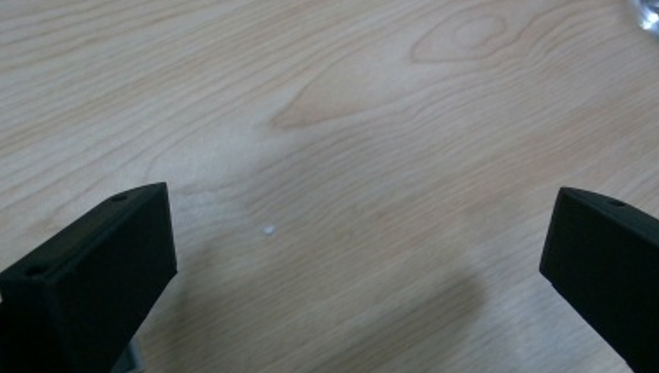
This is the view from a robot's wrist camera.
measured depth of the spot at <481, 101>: 134 millimeters.
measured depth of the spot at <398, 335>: 103 millimeters.
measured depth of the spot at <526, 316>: 108 millimeters.
